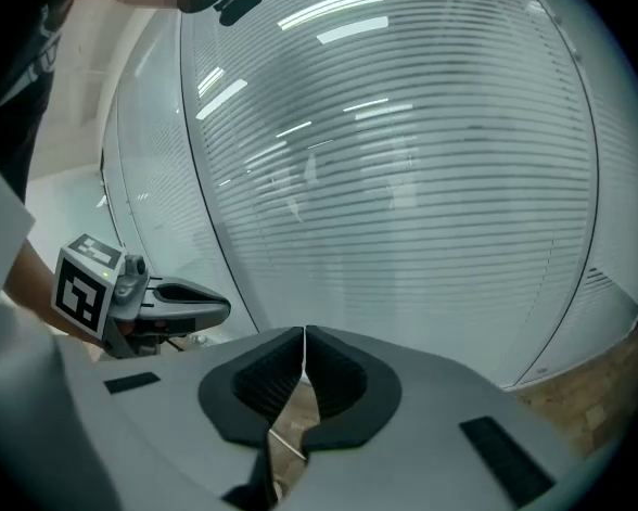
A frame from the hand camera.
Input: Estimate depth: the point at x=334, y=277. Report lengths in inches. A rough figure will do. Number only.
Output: 18
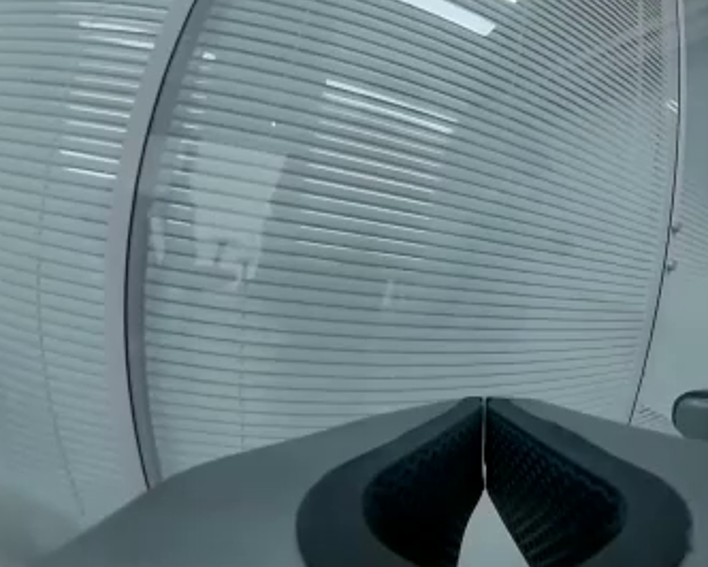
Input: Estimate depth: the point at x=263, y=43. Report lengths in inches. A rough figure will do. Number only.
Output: 19
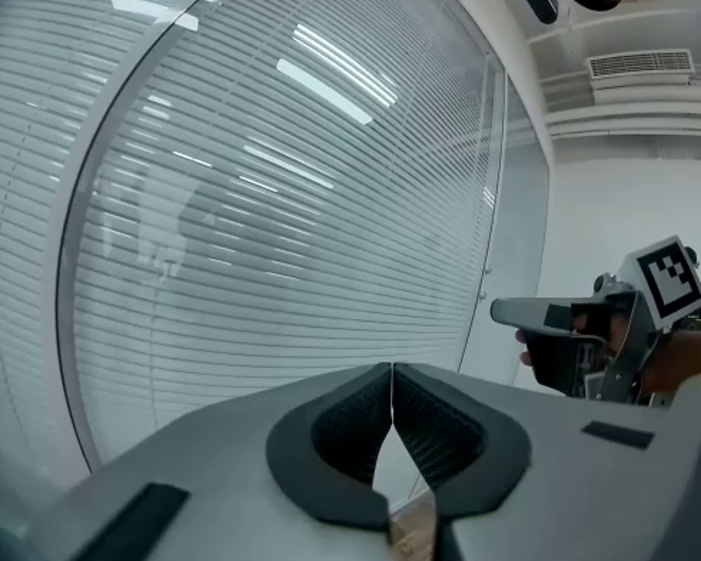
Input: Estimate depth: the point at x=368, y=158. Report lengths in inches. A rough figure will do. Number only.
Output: 18
